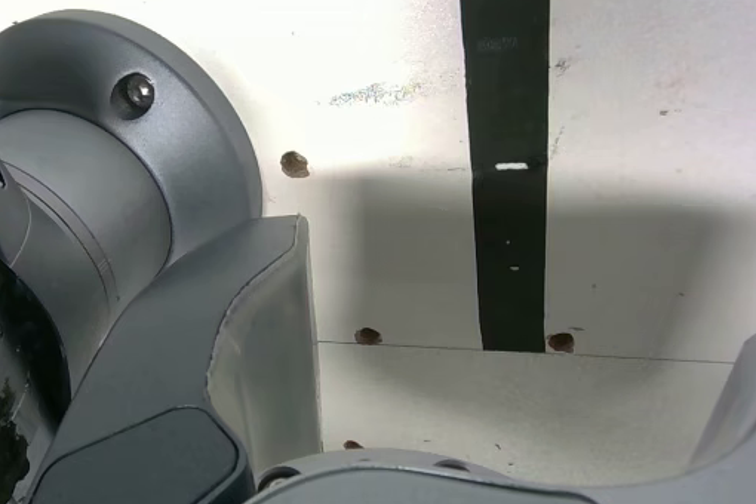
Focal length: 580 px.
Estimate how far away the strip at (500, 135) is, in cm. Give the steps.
Physical span ~ 2.0 cm
Edge pixels: (469, 135), (547, 135)
Span in the image = 547 - 469 = 78 px
Distance = focal length * physical span / span in the image = 580 * 2.0 / 78 = 14.9 cm
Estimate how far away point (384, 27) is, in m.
0.147
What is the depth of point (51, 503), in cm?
6.6
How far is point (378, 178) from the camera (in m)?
0.173
